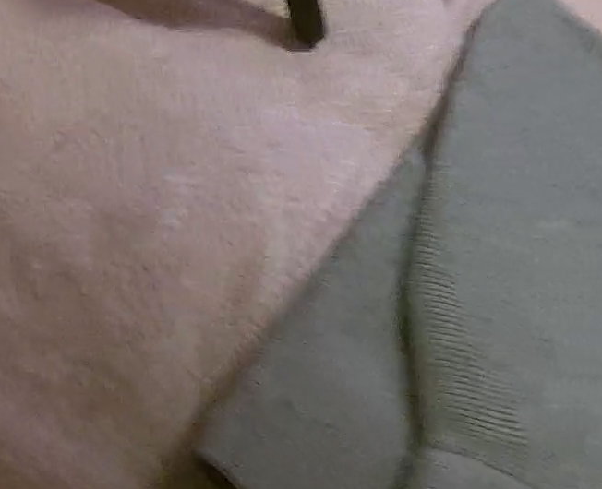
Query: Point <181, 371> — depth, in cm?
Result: It's about 16.7 cm away.
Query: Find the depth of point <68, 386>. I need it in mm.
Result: Looks like 156 mm.
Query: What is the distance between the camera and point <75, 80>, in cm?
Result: 20.5 cm from the camera.
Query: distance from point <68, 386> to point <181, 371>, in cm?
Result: Roughly 2.9 cm in a straight line.
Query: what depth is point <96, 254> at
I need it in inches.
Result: 6.9 in or so.
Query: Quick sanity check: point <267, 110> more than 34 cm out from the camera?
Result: Nope.
